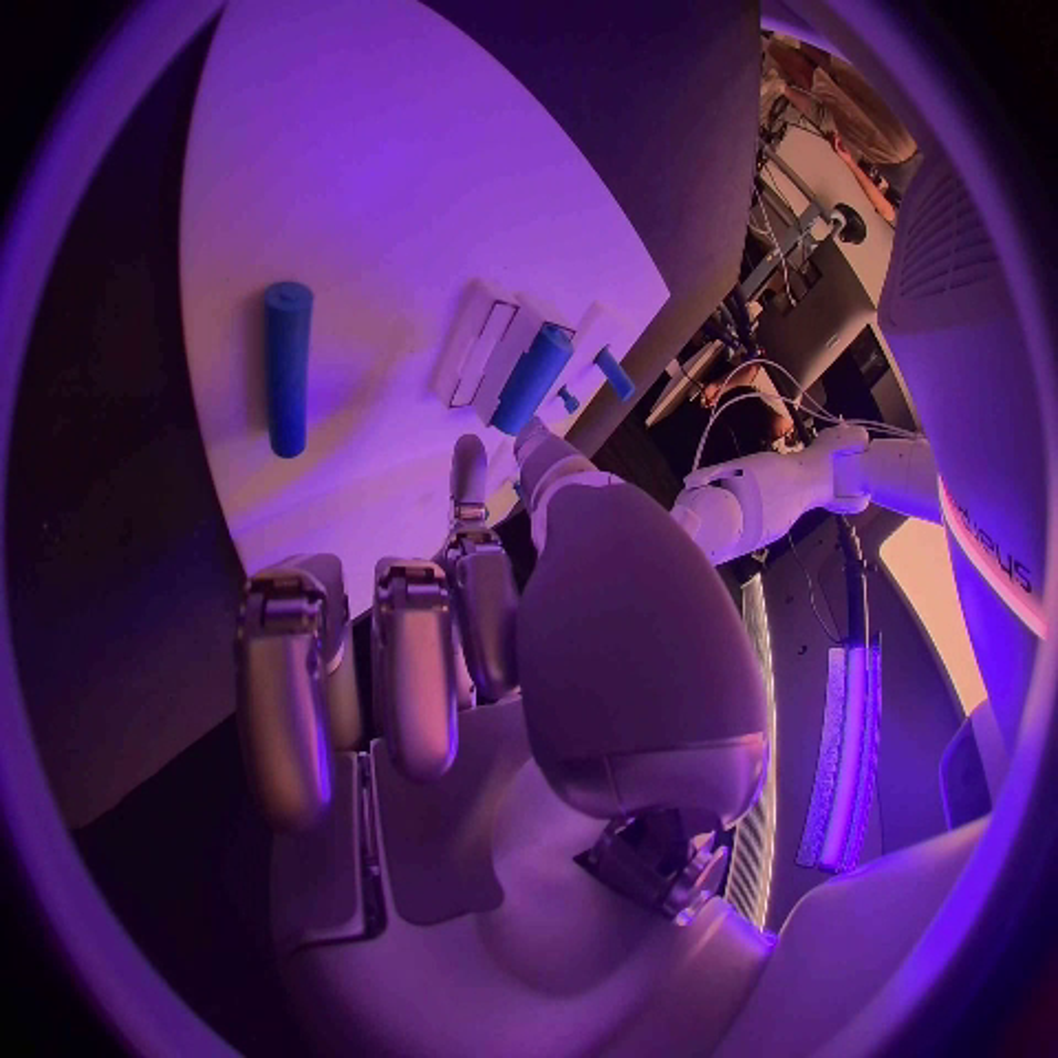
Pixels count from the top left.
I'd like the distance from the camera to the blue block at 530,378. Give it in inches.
6.1in

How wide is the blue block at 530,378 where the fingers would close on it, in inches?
0.9in

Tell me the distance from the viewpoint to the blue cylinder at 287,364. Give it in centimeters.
6.5cm

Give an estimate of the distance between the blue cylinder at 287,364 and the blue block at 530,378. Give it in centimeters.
11.9cm

